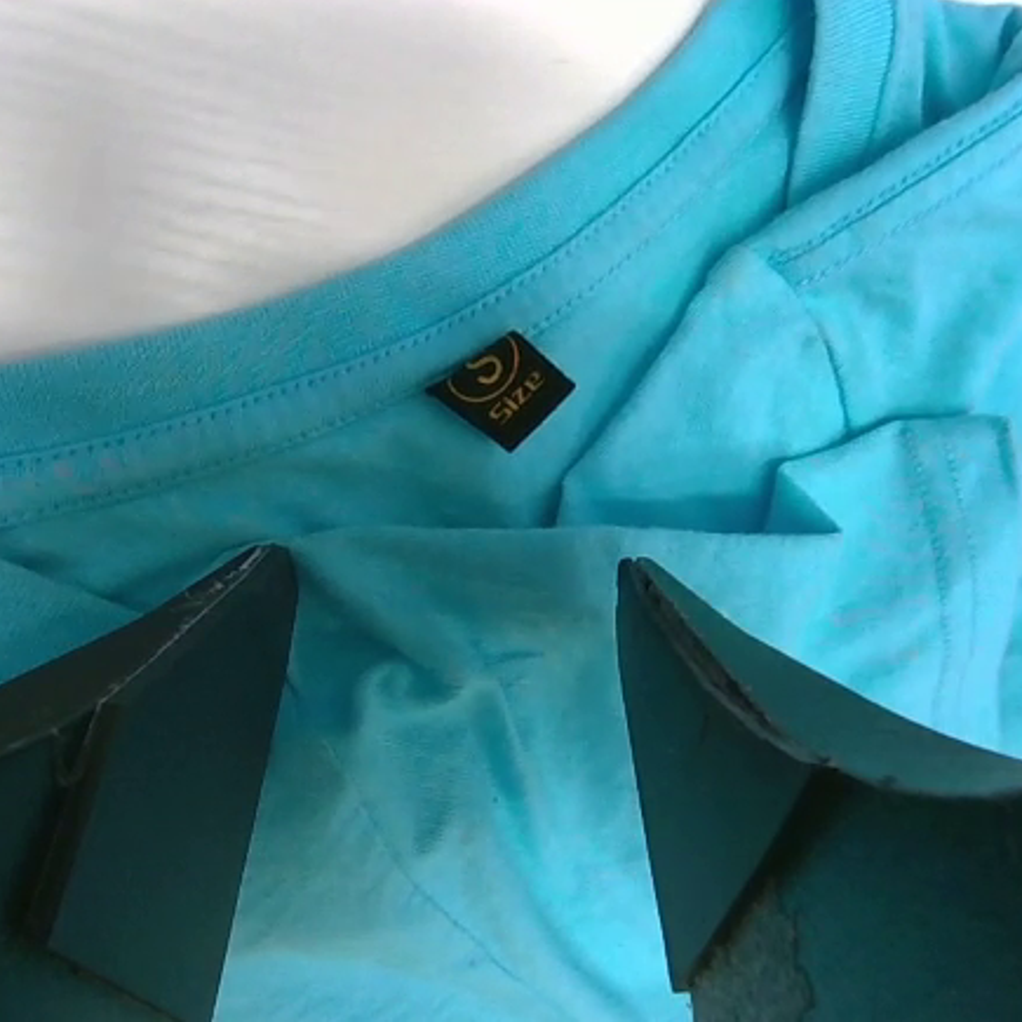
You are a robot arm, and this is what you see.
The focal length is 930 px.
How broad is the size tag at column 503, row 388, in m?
Approximately 0.016 meters
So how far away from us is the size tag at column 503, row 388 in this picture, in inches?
Approximately 6.0 inches
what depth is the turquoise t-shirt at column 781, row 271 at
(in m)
Approximately 0.167 meters
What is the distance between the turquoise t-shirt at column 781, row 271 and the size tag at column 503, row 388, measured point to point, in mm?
Approximately 57 millimeters
